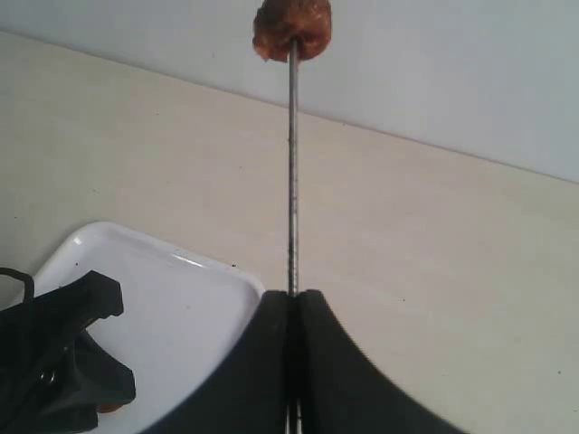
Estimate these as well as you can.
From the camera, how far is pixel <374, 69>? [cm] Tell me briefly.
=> Looks like 38.4 cm.
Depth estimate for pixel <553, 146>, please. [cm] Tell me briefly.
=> About 36.1 cm from the camera.
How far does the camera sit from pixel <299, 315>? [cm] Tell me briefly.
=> About 9.8 cm from the camera.
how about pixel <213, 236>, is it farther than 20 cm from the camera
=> Yes.
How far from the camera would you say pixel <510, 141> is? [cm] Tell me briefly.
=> Looks like 37.7 cm.
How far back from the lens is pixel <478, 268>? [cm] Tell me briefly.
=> Approximately 34.1 cm.
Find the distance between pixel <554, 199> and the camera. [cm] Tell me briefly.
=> 37.1 cm or so.
